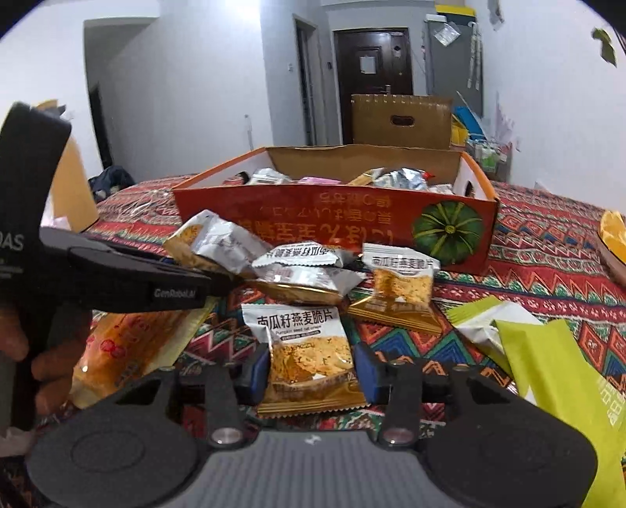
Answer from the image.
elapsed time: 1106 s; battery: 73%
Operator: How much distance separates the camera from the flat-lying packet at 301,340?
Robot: Looks like 0.146 m.
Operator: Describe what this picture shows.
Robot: A black gripper faces small snack packets lying on a colourful patterned cloth, with an open red box behind them and a room with white walls in the background.
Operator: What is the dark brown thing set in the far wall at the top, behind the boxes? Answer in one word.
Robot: Door
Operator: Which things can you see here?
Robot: There are snack packets, a red cardboard box, a brown box, a patterned cloth, a black gripper, a hand and a dark door.
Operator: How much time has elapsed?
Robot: The elapsed time is 1106 s.
